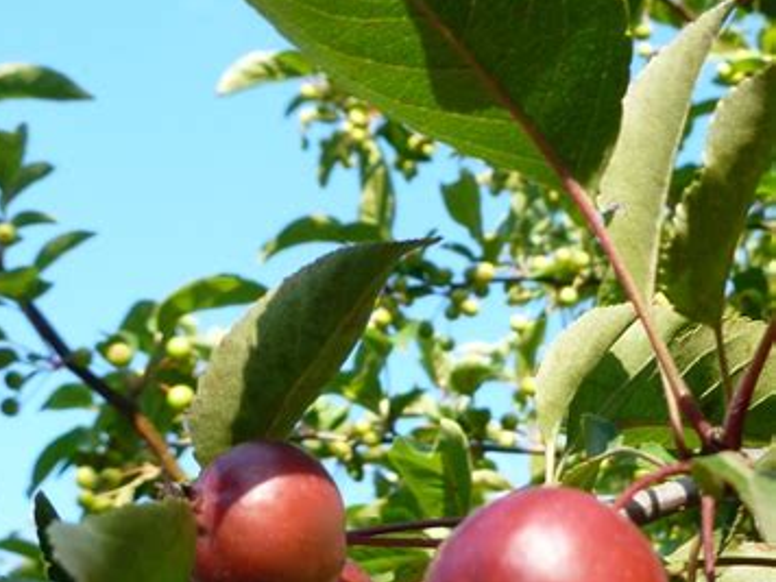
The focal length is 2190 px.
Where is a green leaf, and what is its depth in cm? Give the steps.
Location: (655, 147)
Opposite edges: (613, 297), (716, 5)
Apparent span = sqrt((716 - 613)**2 + (297 - 5)**2) = 310 px
Real span ~ 4.5 cm
Distance from the camera = focal length * real span / apparent span = 2190 * 4.5 / 310 = 31.8 cm
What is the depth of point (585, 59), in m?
0.302
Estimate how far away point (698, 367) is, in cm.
35.7
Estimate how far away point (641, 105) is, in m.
0.320
